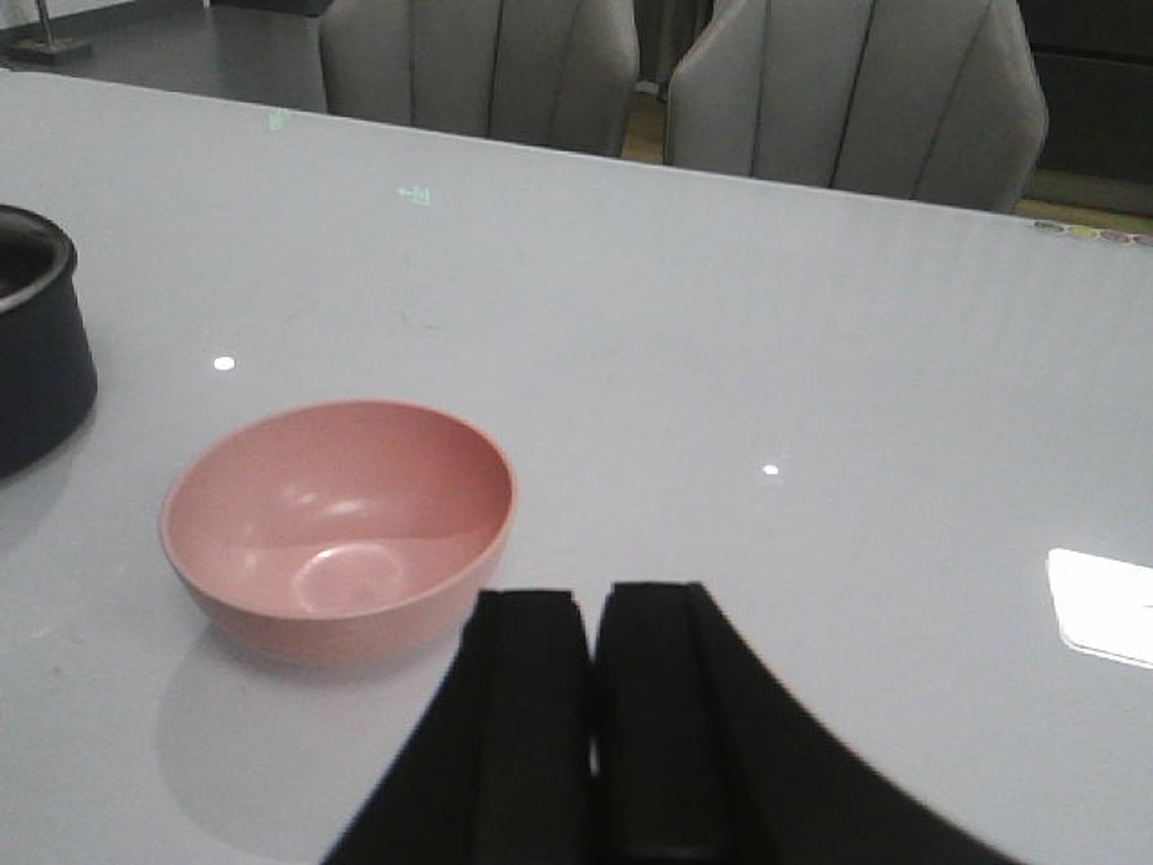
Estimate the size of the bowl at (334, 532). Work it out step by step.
Real size ~ 13.3 cm
Opposite edges: (166, 548), (512, 517)
Apparent size = sqrt((512 - 166)**2 + (548 - 517)**2) = 347 px
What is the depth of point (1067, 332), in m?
0.644
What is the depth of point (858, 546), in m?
0.436
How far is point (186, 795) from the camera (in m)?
0.305
